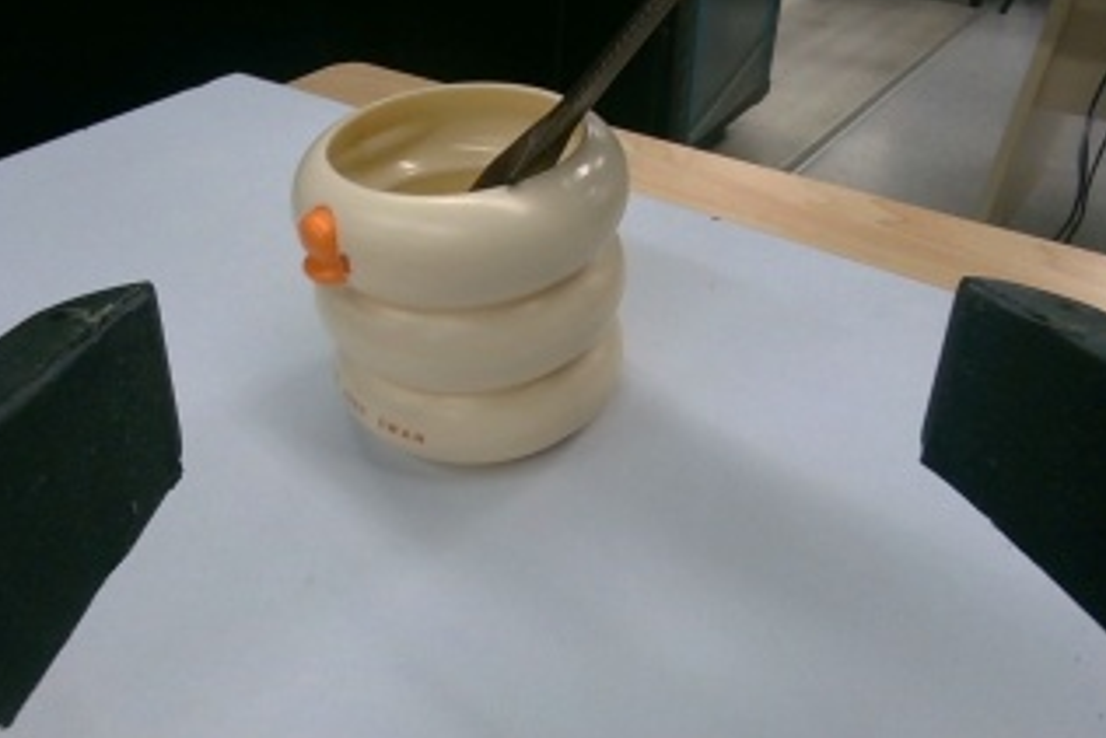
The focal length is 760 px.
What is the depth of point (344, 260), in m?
0.21
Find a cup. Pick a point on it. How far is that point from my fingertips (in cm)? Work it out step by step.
Where the fingertips would meet: pixel (556, 365), depth ≈ 11.2 cm
Cup: pixel (463, 278), depth ≈ 20.5 cm
Ahead = object depth − fingertip depth = 20.5 − 11.2 = 9.3 cm
Right of the fingertips ≈ -1.7 cm
Down from the fingertips ≈ -1.8 cm
Distance = √(ahead² + right² + down²) = √(9.3² + (-1.7)² + (-1.8)²) = 9.6 cm
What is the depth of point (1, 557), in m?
0.06
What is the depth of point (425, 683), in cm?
19.8
